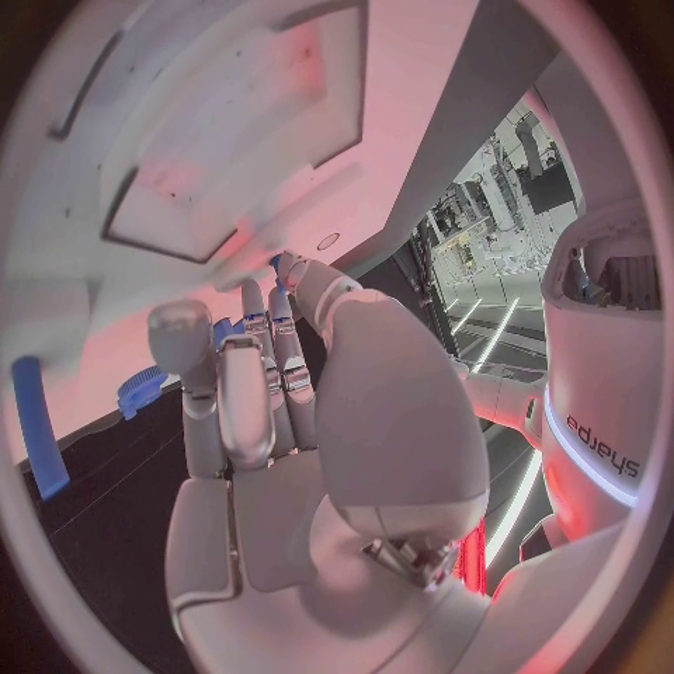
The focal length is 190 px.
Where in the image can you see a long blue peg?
(38, 450)

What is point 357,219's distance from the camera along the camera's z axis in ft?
0.538

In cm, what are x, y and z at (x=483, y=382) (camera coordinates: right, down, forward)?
(37.9, 9.2, 37.2)

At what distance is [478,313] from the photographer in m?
3.848

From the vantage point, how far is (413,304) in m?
0.677

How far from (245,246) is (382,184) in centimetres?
10.9

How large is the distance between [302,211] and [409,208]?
0.201 metres

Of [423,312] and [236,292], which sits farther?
[423,312]

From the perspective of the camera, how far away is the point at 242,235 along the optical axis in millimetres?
83

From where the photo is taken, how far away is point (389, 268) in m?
0.673

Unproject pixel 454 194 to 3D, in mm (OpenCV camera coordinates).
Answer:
(2103, -1929, 2458)

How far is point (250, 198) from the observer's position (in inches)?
1.94

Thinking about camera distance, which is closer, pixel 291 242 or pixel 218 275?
pixel 218 275

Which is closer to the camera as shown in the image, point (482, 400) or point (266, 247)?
point (266, 247)

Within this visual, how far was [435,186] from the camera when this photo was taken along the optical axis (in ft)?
0.648

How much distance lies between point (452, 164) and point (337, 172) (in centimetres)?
17.9

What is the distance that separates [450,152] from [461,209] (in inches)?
138.82

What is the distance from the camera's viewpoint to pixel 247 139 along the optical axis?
0.032 meters
